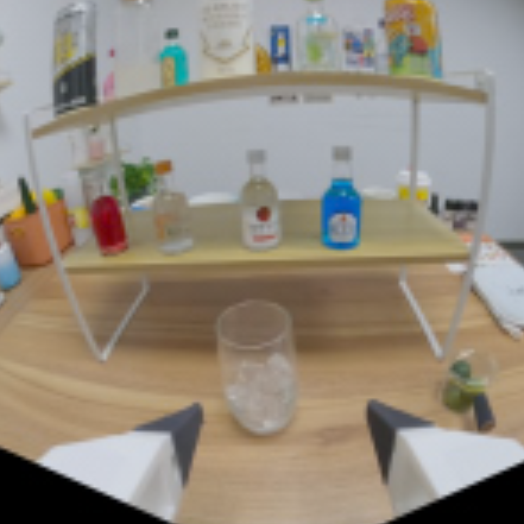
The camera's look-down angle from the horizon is 27°.
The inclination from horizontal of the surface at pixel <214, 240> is 1°.
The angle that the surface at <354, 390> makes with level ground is 0°.
